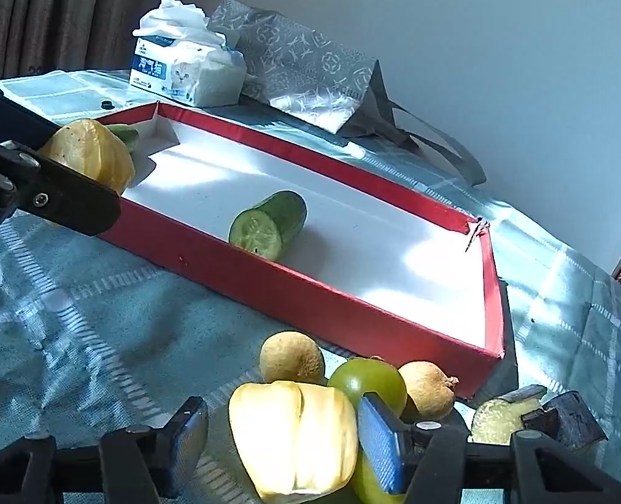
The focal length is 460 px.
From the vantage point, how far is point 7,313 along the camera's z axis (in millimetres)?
178

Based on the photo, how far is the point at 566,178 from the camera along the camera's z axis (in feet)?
2.275

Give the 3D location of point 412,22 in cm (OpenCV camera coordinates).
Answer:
(19.7, -44.1, 78.9)

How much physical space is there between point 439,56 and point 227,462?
810mm

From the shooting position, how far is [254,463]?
14.3 cm

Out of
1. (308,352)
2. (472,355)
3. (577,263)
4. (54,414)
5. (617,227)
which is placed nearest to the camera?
(54,414)

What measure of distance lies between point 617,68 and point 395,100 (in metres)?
0.427

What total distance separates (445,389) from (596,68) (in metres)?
0.700

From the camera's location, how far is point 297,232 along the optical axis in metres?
0.298

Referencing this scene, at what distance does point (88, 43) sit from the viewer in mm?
931

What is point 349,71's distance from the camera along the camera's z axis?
1.857 ft

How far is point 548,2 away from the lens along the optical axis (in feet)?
2.074

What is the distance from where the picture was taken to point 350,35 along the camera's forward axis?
86.6 cm

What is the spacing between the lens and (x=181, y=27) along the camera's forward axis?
538mm

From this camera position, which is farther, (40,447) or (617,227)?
(617,227)

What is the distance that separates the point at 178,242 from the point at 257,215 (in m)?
0.052

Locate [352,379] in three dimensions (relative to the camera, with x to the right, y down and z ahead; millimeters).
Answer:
(17, 52, 182)

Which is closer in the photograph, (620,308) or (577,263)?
(620,308)

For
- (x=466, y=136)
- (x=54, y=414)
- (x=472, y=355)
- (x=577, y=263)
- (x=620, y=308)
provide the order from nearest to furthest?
(x=54, y=414) → (x=472, y=355) → (x=620, y=308) → (x=577, y=263) → (x=466, y=136)

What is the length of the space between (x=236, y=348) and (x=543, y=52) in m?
0.743

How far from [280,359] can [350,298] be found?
4.9 centimetres

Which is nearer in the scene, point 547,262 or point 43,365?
point 43,365

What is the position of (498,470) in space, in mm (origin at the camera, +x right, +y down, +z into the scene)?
(39, 44, 81)
